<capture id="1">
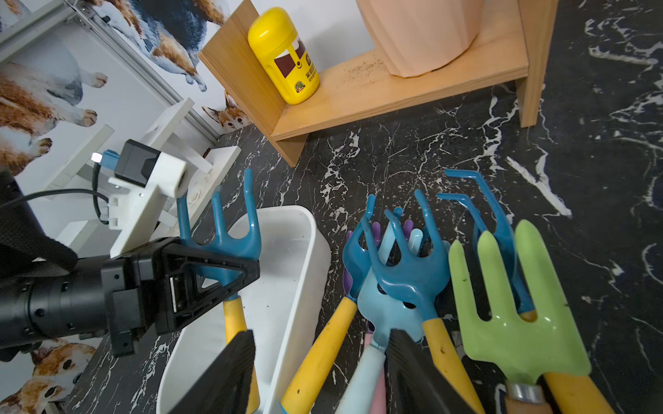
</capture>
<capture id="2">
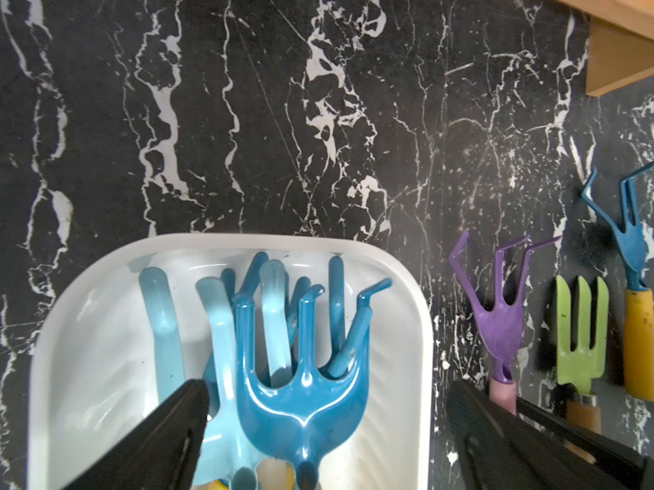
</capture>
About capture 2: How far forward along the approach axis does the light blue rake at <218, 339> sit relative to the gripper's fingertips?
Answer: 3.0 cm
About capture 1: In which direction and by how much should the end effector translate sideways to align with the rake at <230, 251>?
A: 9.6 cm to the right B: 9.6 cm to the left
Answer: B: 9.6 cm to the left
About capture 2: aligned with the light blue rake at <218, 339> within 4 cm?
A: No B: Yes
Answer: A: No
